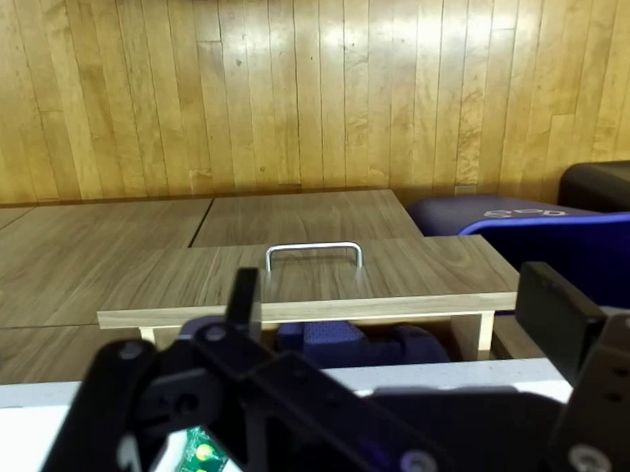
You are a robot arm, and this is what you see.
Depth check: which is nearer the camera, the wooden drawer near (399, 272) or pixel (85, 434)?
pixel (85, 434)
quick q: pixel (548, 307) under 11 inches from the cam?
yes
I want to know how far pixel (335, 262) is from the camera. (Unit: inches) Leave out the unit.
21.9
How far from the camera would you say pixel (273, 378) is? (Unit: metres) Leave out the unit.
0.092
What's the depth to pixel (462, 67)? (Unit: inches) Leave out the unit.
46.9
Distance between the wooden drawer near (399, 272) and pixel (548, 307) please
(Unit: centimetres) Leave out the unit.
38.5
